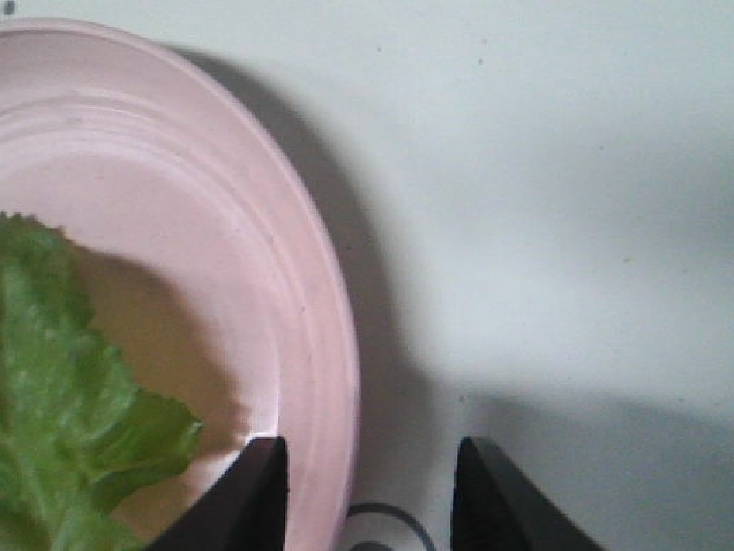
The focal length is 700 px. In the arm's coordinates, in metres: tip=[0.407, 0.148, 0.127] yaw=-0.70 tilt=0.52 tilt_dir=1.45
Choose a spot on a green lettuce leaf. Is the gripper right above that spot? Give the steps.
Green lettuce leaf: pixel (44, 435)
Spot straight below the gripper: (440, 448)
Offset right in the picture ≈ -0.096 m
Offset up in the picture ≈ 0.001 m
Picture right, in the arm's axes = (cos(yaw), sin(yaw)) = (cos(-0.70), sin(-0.70)) = (0.765, -0.644)
Picture up, in the arm's axes = (-sin(yaw), cos(yaw)) = (0.644, 0.765)
Move = offset right × picture right + offset up × picture up = -0.096 × (0.765, -0.644) + 0.001 × (0.644, 0.765) = (-0.073, 0.063) m
Goal = tip + move = (0.407, 0.148) + (-0.073, 0.063) = (0.334, 0.211) m
Length of the move = √((-0.073)² + 0.063²) = 0.096 m
Lined up (within 0.02 m)? 0.096 ≥ 0.02, so no
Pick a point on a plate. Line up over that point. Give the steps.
Plate: pixel (75, 125)
Spot straight below the gripper: (440, 448)
Offset right in the picture ≈ -0.114 m
Offset up in the picture ≈ 0.091 m
Picture right, in the arm's axes = (cos(yaw), sin(yaw)) = (cos(-0.70), sin(-0.70)) = (0.765, -0.644)
Picture up, in the arm's axes = (-sin(yaw), cos(yaw)) = (0.644, 0.765)
Move = offset right × picture right + offset up × picture up = -0.114 × (0.765, -0.644) + 0.091 × (0.644, 0.765) = (-0.029, 0.143) m
Goal = tip + move = (0.407, 0.148) + (-0.029, 0.143) = (0.378, 0.291) m
Length of the move = √((-0.029)² + 0.143²) = 0.146 m
Already lined up (within 0.02 m)? 0.146 ≥ 0.02, so no
